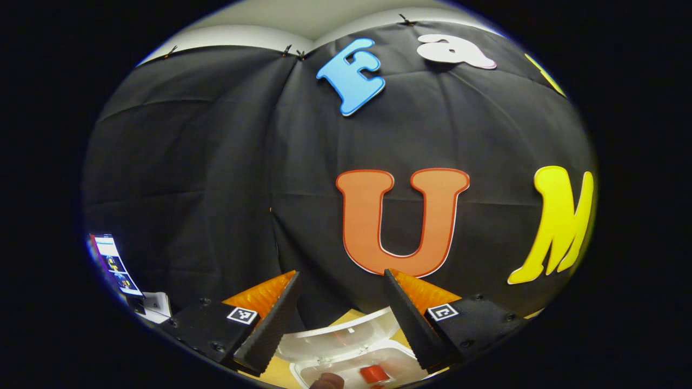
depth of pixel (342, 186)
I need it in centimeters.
The distance between the lens and pixel (342, 186) is 42.5 cm.

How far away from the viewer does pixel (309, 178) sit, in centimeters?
Pixel (309, 178) appears at a camera distance of 47.8 cm.

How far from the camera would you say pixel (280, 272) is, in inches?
Along the camera's viewing axis, pixel (280, 272) is 22.7 in out.

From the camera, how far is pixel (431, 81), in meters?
The camera sees pixel (431, 81) at a depth of 0.290 m.

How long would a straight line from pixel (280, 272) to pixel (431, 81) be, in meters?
The vector from pixel (280, 272) to pixel (431, 81) has a length of 0.844 m.

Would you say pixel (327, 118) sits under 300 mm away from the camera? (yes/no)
no

